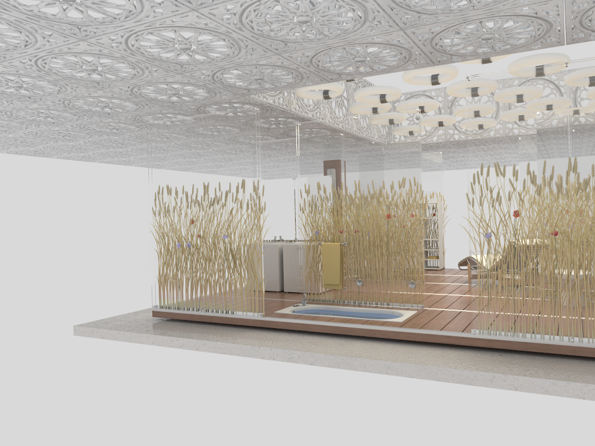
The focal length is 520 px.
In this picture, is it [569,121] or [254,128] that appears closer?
[569,121]

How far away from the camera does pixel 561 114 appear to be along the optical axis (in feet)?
15.7

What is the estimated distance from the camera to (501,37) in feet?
15.1

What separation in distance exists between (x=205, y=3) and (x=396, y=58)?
2.20m

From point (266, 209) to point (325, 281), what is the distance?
7.96 ft

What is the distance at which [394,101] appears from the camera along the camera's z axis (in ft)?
39.4

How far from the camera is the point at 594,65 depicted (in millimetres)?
4648

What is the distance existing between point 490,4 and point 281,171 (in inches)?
218

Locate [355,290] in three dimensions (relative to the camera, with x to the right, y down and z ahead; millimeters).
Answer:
(799, 928, 7125)

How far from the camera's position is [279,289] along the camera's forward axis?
8502mm

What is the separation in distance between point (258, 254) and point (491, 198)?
2797 mm

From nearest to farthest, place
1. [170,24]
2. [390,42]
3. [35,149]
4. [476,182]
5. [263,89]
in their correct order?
[170,24] < [390,42] < [476,182] < [263,89] < [35,149]

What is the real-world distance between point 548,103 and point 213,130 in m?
3.90

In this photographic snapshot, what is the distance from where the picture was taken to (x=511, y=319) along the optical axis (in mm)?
5023

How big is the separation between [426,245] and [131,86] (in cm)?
770

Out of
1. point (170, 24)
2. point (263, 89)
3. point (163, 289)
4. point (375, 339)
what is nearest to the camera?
point (170, 24)

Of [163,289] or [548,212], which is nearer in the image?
[548,212]

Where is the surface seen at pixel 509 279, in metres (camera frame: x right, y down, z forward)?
(2.07, 0.55, 5.02)

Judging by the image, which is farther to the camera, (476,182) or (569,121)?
(476,182)

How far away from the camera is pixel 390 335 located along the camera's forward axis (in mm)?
5623

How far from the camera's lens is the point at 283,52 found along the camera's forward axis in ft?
16.0

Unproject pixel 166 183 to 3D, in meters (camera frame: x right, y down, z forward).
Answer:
(-1.79, -0.55, 7.06)

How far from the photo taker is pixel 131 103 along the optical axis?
6.78m
